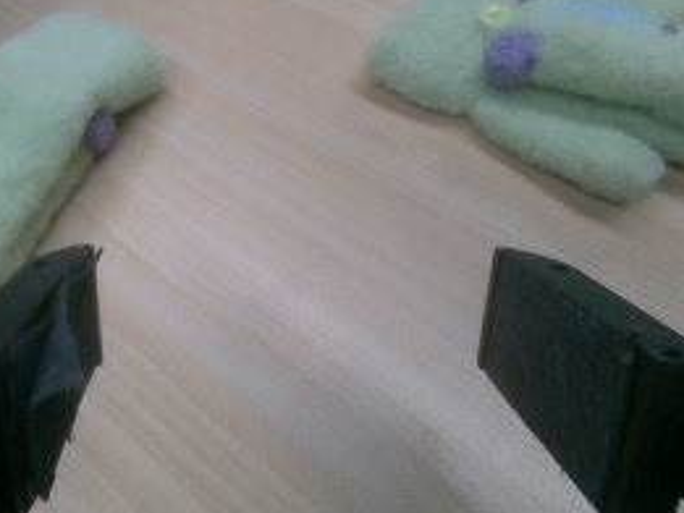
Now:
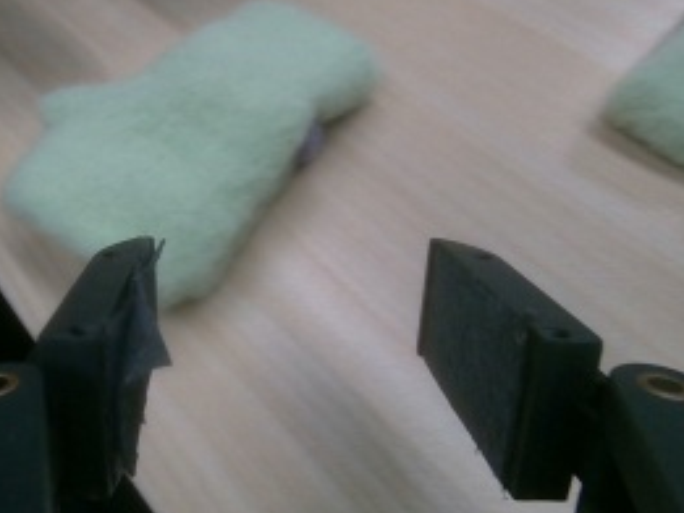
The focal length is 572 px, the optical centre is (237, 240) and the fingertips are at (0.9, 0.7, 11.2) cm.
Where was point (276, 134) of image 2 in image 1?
[53, 126]
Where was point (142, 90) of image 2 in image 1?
out of view
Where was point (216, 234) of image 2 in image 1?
[0, 222]
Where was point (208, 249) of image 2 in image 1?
out of view
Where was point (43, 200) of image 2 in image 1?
out of view
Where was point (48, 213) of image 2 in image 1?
out of view
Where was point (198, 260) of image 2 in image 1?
out of view
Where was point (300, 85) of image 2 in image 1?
[79, 80]
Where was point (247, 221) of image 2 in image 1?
[36, 208]
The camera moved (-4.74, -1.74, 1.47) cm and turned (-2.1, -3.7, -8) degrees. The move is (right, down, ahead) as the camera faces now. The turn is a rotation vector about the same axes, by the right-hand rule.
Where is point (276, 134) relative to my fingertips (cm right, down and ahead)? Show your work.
Same point in image 1: (53, 126)
Lens distortion: small
Without the rotation = (53, 126) rotated by (2.1, 3.7, 8) degrees = (110, 84)
Shift in x = 110 − 276 = -166 px
Pixels from centre = 110 − 237 = -127 px
Depth = (focal length × move right − pixels from centre × move ahead) ÷ shift = (572 × (-4.74) − (-127) × 1.47) ÷ (-166) = (-2711.28 − (-186.69)) ÷ (-166) = -2524.59 ÷ (-166) = 15.2 cm
Right of the camera = (x − centre x) × depth ÷ focal length = (276 − 237) × 15.2 ÷ 572 = 1.0 cm
Down from the camera = (y − centre y) × depth ÷ focal length = (134 − 240) × 15.2 ÷ 572 = -2.8 cm
Offset = (right, down, depth) − fingertips = (1.0, -2.8, 15.2) − (0.9, 0.7, 11.2) = (0.1, -3.5, 4.0) cm
Between the fingers? no
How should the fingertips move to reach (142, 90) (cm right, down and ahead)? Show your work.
Same point in image 1: out of view, so can't triangulate
Estimated depth ≈ 16.5 cm
Right of the camera = (x − centre x) × depth ÷ focal length = (142 − 237) × 16.5 ÷ 572 = -2.7 cm
Down from the camera = (y − centre y) × depth ÷ focal length = (90 − 240) × 16.5 ÷ 572 = -4.3 cm
Offset = (right, down, depth) − fingertips = (-2.7, -4.3, 16.5) − (0.9, 0.7, 11.2) = (-3.6, -5.0, 5.3) cm
Between the fingers? no
